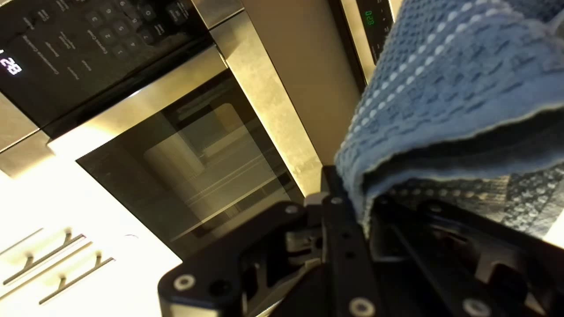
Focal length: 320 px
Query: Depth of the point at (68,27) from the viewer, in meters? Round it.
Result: 0.39 m
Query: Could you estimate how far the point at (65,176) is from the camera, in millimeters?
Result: 462 mm
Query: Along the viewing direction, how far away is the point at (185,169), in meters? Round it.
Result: 0.53 m
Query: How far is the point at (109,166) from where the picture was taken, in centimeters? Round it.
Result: 48 cm
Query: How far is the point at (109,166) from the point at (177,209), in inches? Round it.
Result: 5 in
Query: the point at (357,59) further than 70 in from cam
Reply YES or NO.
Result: NO
